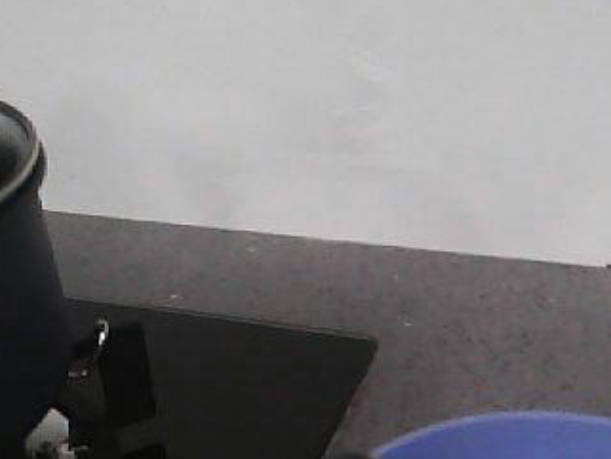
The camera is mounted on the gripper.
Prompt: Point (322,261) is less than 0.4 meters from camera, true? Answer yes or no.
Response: no

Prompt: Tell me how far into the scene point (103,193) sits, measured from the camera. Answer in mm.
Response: around 615 millimeters

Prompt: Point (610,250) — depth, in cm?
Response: around 51.9 centimeters

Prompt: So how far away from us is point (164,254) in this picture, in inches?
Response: around 22.1 inches

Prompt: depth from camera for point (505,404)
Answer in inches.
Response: around 16.2 inches

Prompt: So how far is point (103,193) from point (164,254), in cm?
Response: around 8.1 centimeters

